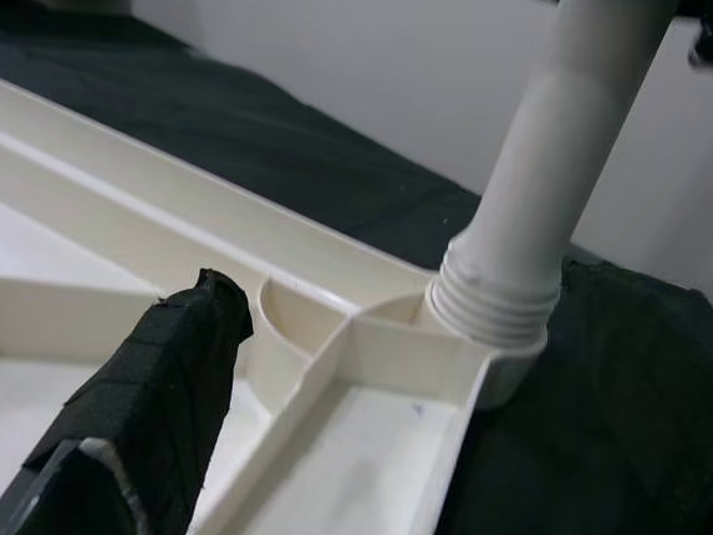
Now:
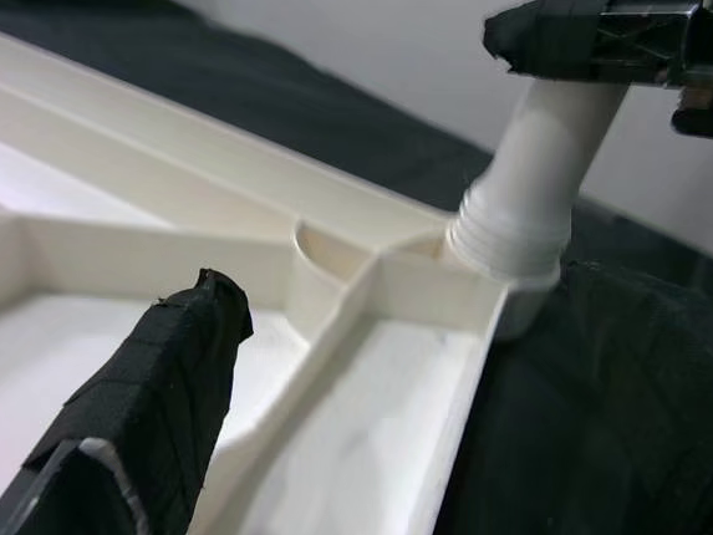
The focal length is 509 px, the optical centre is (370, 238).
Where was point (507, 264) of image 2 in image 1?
[490, 328]
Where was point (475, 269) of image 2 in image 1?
[457, 333]
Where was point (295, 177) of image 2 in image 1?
[268, 227]
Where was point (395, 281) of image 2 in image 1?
[369, 347]
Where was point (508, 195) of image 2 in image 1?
[491, 256]
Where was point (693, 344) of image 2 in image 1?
on the gripper
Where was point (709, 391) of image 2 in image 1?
on the gripper
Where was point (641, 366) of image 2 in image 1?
on the gripper
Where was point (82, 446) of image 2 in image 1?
on the gripper
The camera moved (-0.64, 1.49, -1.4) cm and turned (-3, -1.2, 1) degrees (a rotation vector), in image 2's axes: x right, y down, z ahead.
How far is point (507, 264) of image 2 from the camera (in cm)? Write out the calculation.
Match in image 1: (490, 328)
Lens distortion: small
With the camera's turn undone = (490, 328) rotated by (3, 1.2, -1) degrees = (502, 299)
Disparity in y = 299 - 264 = 35 px
Pixels from centre = 299 - 238 = 61 px
Depth = (focal length * move down - pixels from centre * move ahead) / disparity = (509 * 1.49 - 61 * (-1.4)) / 35 = (758.41 - (-85.4)) / 35 = 843.81 / 35 = 24.1 cm
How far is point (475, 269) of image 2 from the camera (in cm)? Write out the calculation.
Match in image 1: (457, 333)
Lens distortion: small
With the camera's turn undone = (457, 333) rotated by (3, 1.2, -1) degrees = (469, 304)
Disparity in y = 304 - 269 = 35 px
Pixels from centre = 304 - 238 = 66 px
Depth = (focal length * move down - pixels from centre * move ahead) / disparity = (509 * 1.49 - 66 * (-1.4)) / 35 = (758.41 - (-92.4)) / 35 = 850.81 / 35 = 24.3 cm
